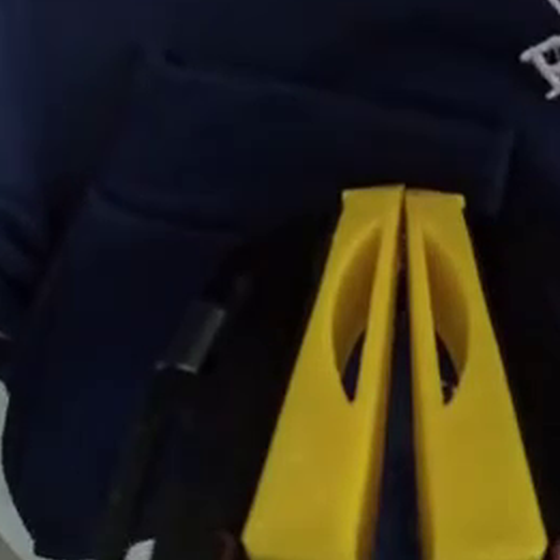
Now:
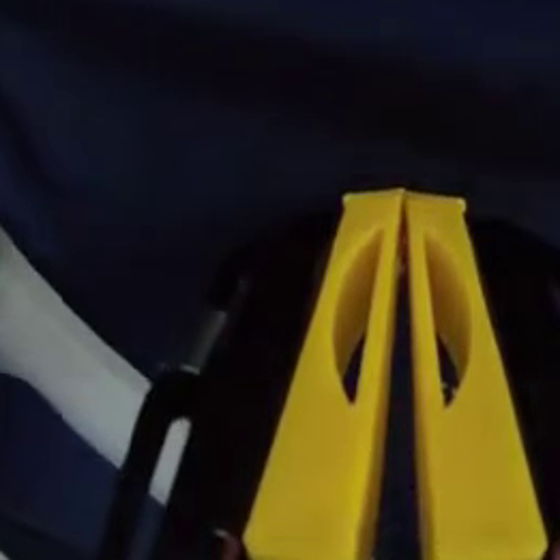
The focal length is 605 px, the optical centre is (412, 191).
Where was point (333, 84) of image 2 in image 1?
hidden
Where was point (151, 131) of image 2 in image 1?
hidden
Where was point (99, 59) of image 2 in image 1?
hidden
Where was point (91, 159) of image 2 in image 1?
hidden
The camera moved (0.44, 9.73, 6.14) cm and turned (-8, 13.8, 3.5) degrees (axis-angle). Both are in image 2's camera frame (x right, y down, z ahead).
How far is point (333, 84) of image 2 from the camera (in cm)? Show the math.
In image 1: hidden, so can't triangulate
Depth ≈ 18.1 cm
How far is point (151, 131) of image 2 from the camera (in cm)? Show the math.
In image 1: hidden, so can't triangulate
Depth ≈ 18.5 cm
